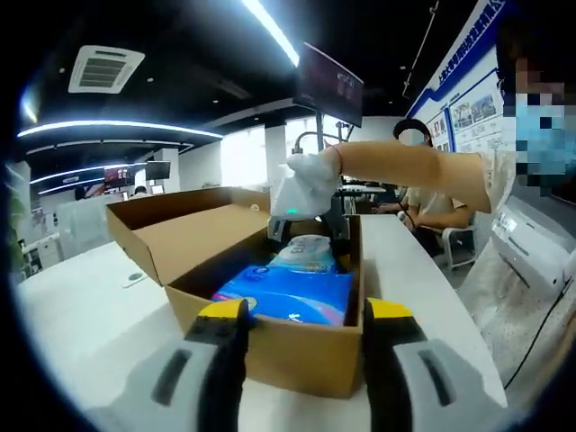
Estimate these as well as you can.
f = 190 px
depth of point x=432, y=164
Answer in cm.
26.1 centimetres.

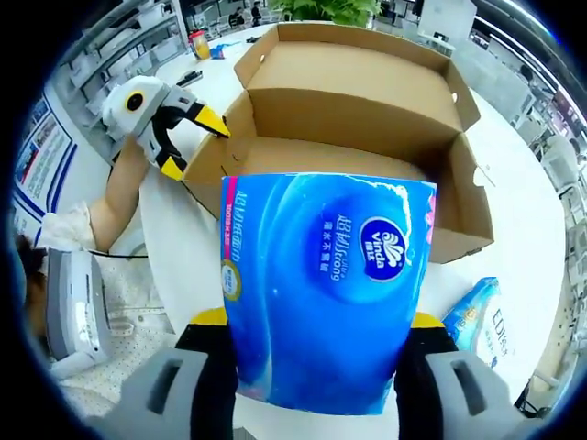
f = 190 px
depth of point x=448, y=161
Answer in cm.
19.9 centimetres.

